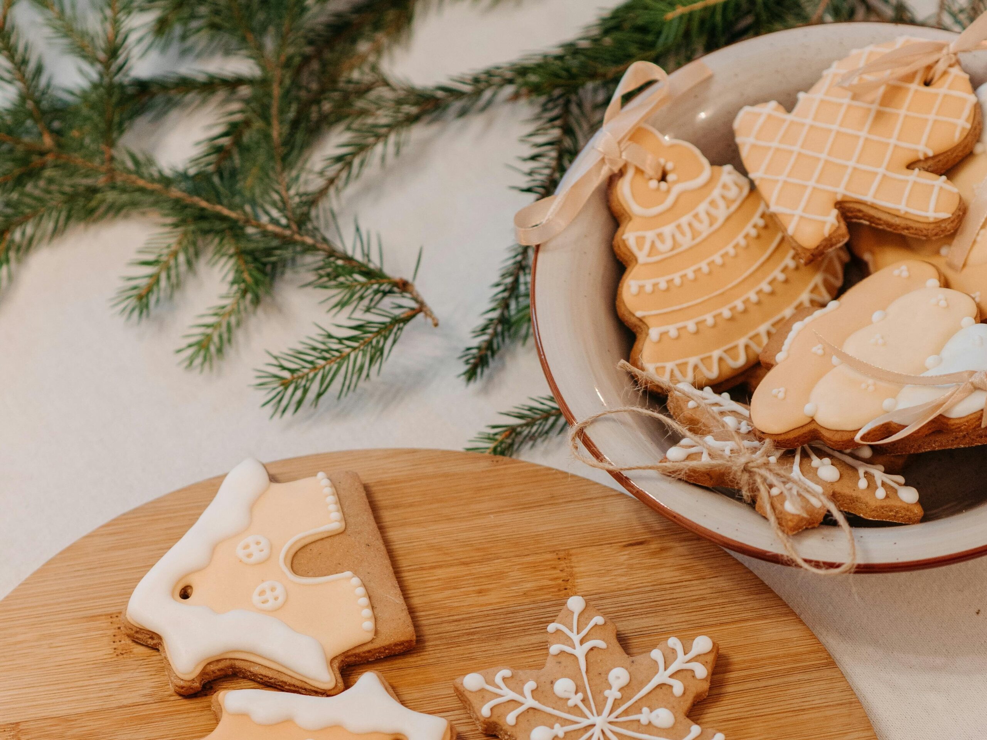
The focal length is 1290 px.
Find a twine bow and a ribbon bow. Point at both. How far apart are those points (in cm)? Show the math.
Twine bow: pixel (723, 461), depth ≈ 37.2 cm
Ribbon bow: pixel (609, 149), depth ≈ 41.1 cm
Gap across the image ≈ 10.1 cm
Depth gap = 41.1 - 37.2 = 3.9 cm
Straight-line distance = sqrt(gap across the image^2 + depth gap^2) = sqrt(10.1^2 + 3.9^2) = 10.8 cm
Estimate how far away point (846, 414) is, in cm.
36.8
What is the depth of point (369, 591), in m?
0.40
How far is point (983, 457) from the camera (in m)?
0.41
